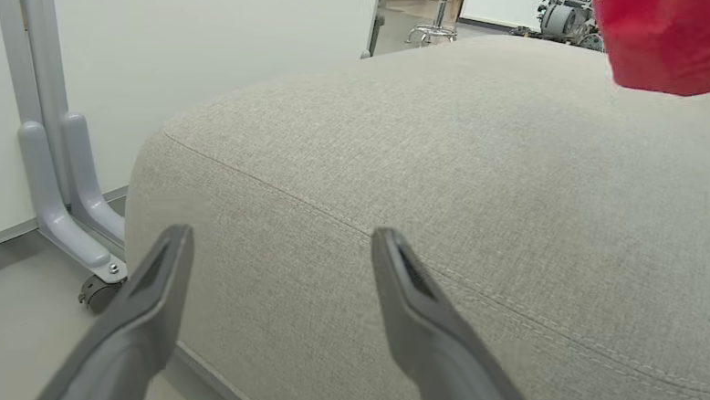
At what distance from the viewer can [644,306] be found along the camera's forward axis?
0.936 feet

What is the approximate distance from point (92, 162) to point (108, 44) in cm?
18.9

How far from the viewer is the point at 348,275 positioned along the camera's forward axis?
0.315m

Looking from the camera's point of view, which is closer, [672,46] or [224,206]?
[672,46]

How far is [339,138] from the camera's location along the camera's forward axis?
0.396 m

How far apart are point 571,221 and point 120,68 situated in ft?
2.185

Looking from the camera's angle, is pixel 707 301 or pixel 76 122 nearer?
pixel 707 301

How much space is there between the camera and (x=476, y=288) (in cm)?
29.4

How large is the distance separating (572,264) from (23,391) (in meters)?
0.588

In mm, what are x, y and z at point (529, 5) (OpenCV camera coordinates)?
(1324, -1495, 3763)

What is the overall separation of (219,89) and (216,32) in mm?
112

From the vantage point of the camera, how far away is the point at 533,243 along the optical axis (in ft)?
1.031

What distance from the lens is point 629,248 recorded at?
321mm

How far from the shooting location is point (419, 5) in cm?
462.4

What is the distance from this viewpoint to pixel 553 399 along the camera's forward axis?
26.7cm

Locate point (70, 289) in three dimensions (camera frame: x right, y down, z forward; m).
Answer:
(-0.437, 0.138, 0.618)

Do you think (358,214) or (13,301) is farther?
(13,301)
